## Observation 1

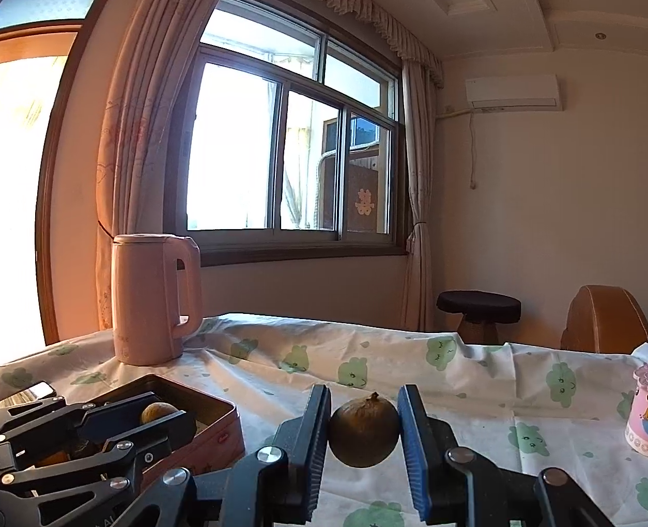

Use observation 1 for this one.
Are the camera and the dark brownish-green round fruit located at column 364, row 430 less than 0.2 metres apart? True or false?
true

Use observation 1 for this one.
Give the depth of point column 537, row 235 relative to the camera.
1.98 metres

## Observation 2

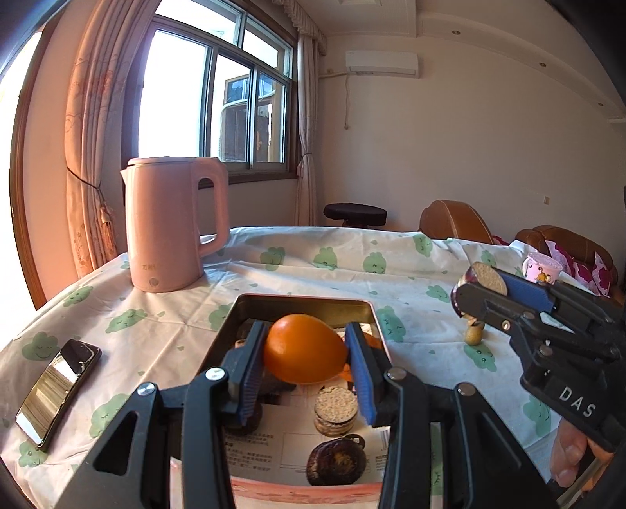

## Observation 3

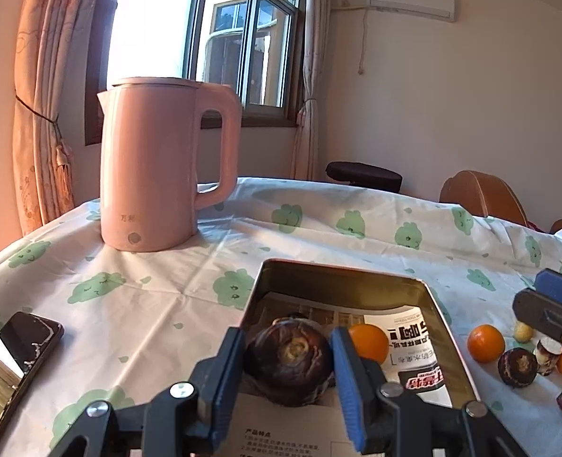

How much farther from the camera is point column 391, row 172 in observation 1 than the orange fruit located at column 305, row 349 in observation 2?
2.26 metres

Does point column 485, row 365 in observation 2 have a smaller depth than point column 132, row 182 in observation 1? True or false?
true

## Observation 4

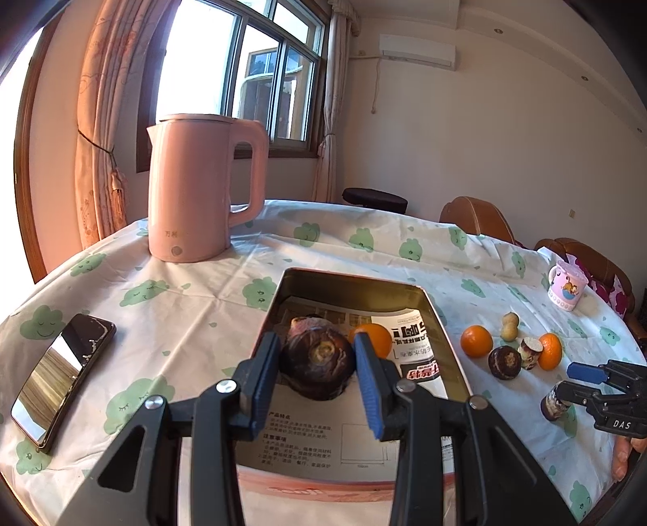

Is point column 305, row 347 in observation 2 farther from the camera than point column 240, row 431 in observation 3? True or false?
false

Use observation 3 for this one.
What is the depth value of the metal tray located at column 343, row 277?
0.25 metres

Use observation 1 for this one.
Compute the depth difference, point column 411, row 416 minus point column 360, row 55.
-1.88 metres

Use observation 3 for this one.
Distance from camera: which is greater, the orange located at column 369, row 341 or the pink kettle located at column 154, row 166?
the pink kettle

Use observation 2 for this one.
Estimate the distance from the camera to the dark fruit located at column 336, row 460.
0.11 metres

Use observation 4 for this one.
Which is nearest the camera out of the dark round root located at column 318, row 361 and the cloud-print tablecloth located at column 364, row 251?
the dark round root

